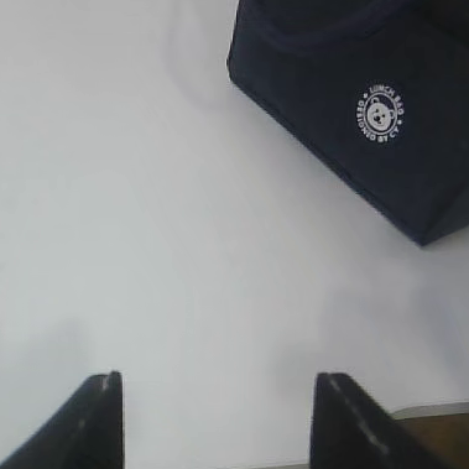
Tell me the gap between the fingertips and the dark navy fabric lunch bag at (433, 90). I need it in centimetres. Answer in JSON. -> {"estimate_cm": 24.5}
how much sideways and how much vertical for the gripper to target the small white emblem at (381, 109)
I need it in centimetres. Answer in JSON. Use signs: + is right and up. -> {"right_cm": 9.0, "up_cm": 3.3}
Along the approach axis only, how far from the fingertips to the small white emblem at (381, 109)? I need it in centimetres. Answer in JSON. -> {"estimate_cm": 24.2}
